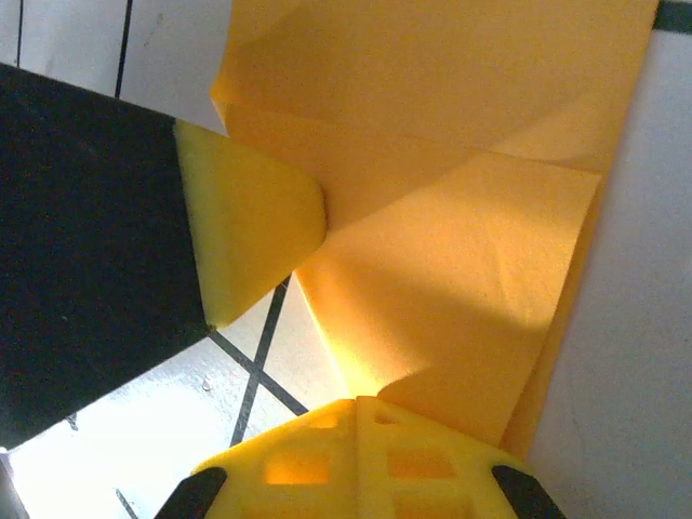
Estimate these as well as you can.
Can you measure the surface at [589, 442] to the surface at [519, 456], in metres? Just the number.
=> 0.013
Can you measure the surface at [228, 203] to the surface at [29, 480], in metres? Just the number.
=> 0.279
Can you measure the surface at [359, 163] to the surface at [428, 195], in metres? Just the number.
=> 0.018
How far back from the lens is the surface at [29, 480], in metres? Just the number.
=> 0.249
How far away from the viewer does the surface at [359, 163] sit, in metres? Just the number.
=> 0.093
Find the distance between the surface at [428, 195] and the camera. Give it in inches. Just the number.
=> 3.3
